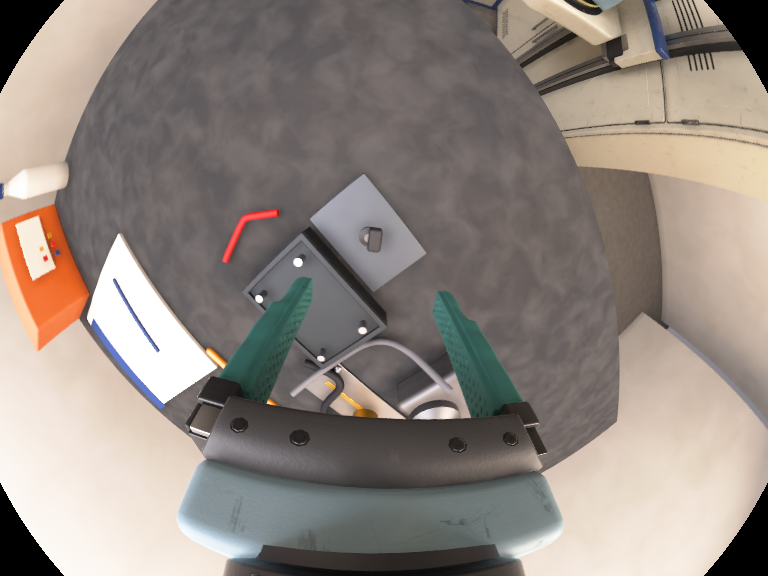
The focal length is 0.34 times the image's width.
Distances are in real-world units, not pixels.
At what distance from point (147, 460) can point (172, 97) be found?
1.17 meters

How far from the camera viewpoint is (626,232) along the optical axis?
3.841 feet

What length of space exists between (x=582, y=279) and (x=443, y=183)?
0.30m

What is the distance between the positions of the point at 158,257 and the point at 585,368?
88.2 cm

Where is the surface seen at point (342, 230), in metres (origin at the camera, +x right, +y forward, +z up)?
(-0.051, 0.314, 0.071)

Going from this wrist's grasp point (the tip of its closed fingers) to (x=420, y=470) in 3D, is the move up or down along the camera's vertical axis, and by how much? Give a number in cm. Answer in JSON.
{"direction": "down", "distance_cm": 3.4}

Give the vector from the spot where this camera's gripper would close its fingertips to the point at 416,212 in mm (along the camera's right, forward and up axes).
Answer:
(47, 145, 99)

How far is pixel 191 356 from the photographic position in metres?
0.39

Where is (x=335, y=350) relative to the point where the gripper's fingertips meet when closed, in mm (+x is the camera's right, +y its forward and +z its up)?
(-61, 183, -82)

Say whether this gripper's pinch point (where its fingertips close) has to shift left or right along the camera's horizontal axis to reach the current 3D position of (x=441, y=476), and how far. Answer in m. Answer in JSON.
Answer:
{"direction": "right", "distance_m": 0.019}

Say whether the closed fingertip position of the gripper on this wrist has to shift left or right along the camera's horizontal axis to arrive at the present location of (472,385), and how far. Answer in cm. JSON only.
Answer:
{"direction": "right", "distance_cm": 4.2}

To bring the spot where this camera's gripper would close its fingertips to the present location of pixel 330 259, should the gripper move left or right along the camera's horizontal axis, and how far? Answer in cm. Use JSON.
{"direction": "left", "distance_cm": 5.8}

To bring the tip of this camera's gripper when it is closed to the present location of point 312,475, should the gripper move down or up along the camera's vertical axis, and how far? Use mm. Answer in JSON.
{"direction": "down", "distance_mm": 33}

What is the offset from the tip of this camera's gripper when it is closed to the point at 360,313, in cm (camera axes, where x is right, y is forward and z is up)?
(-2.3, 16.0, -2.7)

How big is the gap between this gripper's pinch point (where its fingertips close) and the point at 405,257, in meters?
0.17

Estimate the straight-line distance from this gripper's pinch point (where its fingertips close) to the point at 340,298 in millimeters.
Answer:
158

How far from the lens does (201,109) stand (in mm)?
236

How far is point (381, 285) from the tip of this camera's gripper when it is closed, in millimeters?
177

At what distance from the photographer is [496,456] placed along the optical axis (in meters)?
0.05

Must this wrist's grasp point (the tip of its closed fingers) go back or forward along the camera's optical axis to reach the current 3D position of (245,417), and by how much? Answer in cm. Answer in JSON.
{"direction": "back", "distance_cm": 11.7}
